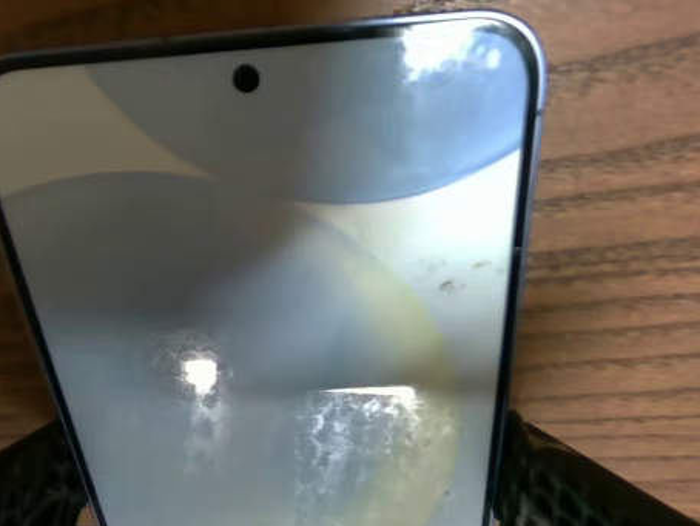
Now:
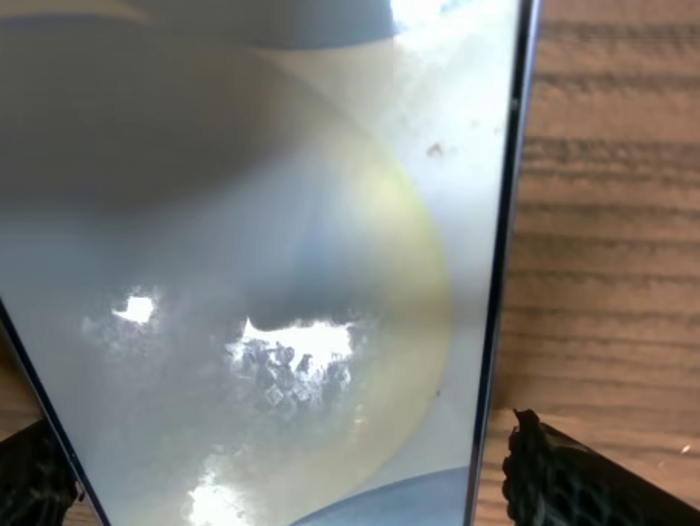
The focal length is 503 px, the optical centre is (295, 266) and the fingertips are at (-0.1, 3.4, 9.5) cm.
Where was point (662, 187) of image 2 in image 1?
[658, 277]
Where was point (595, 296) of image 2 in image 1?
[619, 379]
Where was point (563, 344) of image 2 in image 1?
[597, 426]
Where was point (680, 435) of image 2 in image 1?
out of view
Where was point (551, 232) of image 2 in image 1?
[558, 329]
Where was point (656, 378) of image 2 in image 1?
out of view
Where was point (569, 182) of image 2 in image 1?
[566, 285]
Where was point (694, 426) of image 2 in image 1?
out of view
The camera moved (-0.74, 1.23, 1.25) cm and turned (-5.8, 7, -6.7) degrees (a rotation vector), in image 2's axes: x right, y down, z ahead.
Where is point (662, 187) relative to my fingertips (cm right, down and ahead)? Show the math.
In image 1: (658, 277)
Lens distortion: small
Corrected for the turn = (658, 277) rotated by (5.8, -7, 6.7) degrees = (571, 263)
Shift in x = 571 - 662 = -91 px
Pixels from centre = 571 - 295 = 276 px
Depth = (focal length * move right - pixels from centre * move ahead) / shift = (503 * (-0.74) - 276 * 1.25) / (-91) = (-372.22 - 345) / (-91) = -717.22 / (-91) = 7.9 cm
Right of the camera = (x - centre x) * depth / focal length = (662 - 295) * 7.9 / 503 = 5.8 cm
Down from the camera = (y - centre y) * depth / focal length = (187 - 266) * 7.9 / 503 = -1.2 cm
From the fingertips = (right, down, depth) - fingertips = (5.8, -1.2, 7.9) - (-0.1, 3.4, 9.5) = (5.9, -4.6, -1.6) cm
If I closed now, would that point be between the fingertips? no
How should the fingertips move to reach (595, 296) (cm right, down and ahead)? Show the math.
In image 1: (619, 379)
Lens distortion: small
Corrected for the turn = (619, 379) rotated by (5.8, -7, 6.7) degrees = (522, 351)
Shift in x = 522 - 595 = -73 px
Pixels from centre = 522 - 295 = 227 px
Depth = (focal length * move right - pixels from centre * move ahead) / shift = (503 * (-0.74) - 227 * 1.25) / (-73) = (-372.22 - 283.75) / (-73) = -655.97 / (-73) = 9.0 cm
Right of the camera = (x - centre x) * depth / focal length = (595 - 295) * 9.0 / 503 = 5.4 cm
Down from the camera = (y - centre y) * depth / focal length = (296 - 266) * 9.0 / 503 = 0.5 cm
From the fingertips = (right, down, depth) - fingertips = (5.4, 0.5, 9.0) - (-0.1, 3.4, 9.5) = (5.5, -2.9, -0.5) cm
If I closed now, would that point be between the fingertips? no
